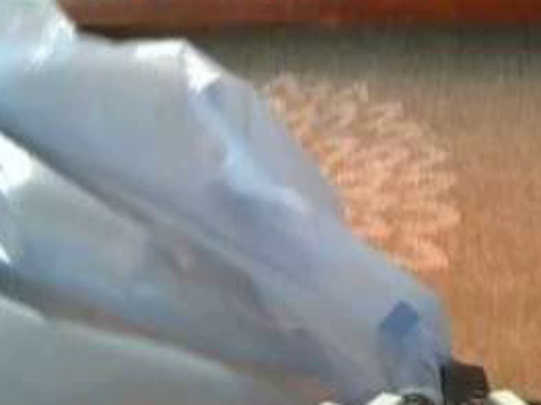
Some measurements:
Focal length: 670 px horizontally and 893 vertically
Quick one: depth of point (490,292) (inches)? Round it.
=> ~19 in
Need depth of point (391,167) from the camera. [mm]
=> ~638 mm
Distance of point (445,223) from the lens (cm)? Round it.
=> ~56 cm
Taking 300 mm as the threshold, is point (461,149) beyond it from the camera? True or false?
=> True
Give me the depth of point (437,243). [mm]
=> ~544 mm
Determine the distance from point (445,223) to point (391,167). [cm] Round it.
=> ~9 cm
